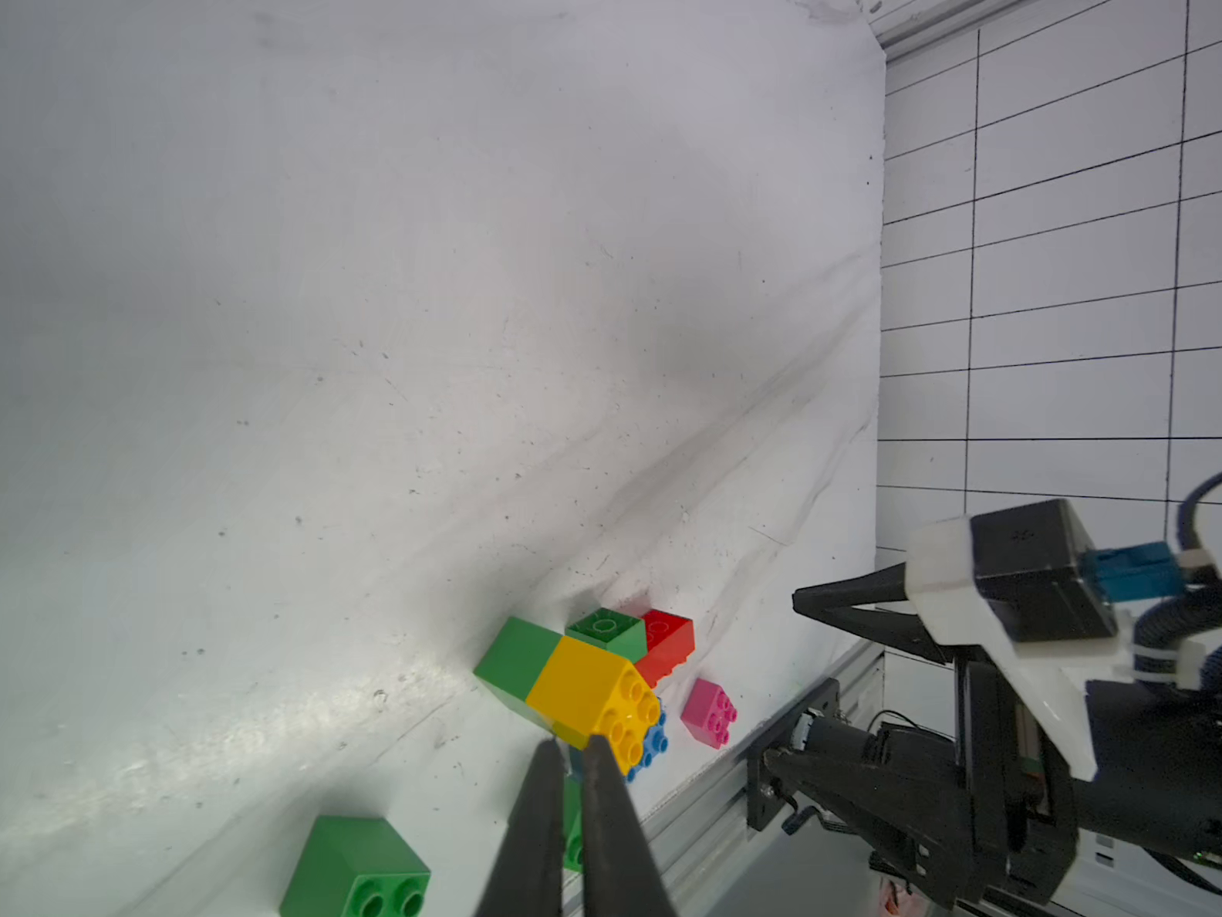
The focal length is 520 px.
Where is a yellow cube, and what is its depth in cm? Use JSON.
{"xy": [591, 692], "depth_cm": 20.5}
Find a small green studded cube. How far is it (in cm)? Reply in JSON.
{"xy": [359, 879], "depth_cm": 6.2}
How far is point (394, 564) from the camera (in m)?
0.219
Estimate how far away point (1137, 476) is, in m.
0.525
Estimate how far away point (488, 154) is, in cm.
24.5
